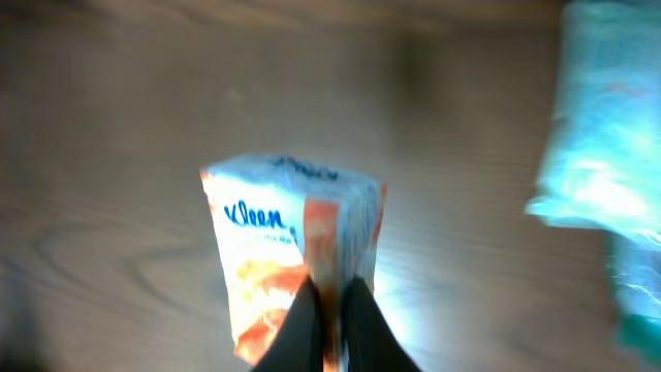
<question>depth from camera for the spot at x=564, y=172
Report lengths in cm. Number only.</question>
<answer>20.5</answer>
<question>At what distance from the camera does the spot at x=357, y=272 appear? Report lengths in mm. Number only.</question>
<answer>96</answer>
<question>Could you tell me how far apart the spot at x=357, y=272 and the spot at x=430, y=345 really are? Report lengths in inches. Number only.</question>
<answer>7.9</answer>
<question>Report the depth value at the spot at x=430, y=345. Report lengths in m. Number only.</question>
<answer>0.257</answer>
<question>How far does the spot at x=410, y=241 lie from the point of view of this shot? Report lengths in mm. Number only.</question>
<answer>248</answer>
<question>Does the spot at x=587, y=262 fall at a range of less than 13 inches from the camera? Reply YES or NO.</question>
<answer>YES.</answer>
